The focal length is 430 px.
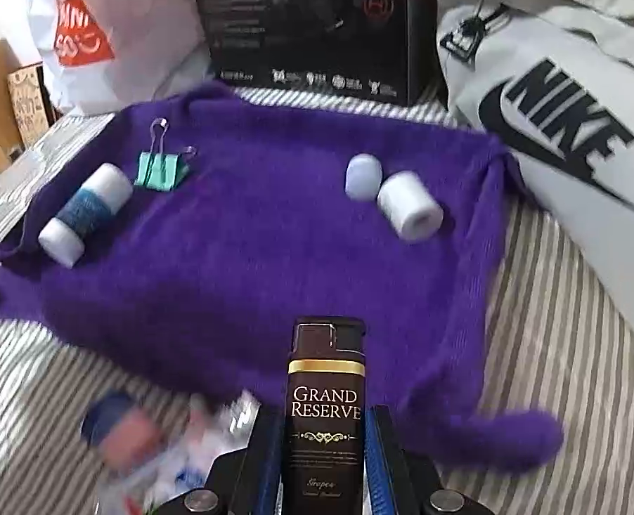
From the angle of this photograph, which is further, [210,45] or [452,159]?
[210,45]

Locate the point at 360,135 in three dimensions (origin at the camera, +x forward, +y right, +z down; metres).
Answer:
(0.301, 0.030, -0.088)

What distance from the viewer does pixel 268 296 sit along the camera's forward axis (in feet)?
0.797

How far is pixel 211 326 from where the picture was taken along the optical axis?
23.5 centimetres

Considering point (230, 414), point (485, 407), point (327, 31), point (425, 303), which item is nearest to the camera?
point (230, 414)

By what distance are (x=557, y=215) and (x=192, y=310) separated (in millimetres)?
229

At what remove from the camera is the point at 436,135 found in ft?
0.916

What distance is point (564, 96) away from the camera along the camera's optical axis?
0.670ft

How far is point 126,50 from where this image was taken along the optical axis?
1.197 feet

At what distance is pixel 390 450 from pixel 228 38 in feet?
1.346

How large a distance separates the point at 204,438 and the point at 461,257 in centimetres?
15.9

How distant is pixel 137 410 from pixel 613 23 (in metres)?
0.339

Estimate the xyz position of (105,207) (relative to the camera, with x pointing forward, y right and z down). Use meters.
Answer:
(0.290, -0.155, -0.040)

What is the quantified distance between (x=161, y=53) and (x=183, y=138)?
4.82 inches

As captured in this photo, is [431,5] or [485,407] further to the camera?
[431,5]

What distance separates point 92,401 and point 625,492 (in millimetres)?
291

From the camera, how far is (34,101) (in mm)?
694

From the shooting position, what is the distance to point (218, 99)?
1.135 feet

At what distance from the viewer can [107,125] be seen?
1.163 feet

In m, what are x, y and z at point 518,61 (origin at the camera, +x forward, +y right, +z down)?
(0.234, 0.125, -0.128)

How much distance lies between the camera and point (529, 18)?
0.777 feet

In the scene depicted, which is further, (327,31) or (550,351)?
(327,31)

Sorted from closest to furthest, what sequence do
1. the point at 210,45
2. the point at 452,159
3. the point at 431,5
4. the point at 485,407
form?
1. the point at 485,407
2. the point at 452,159
3. the point at 431,5
4. the point at 210,45
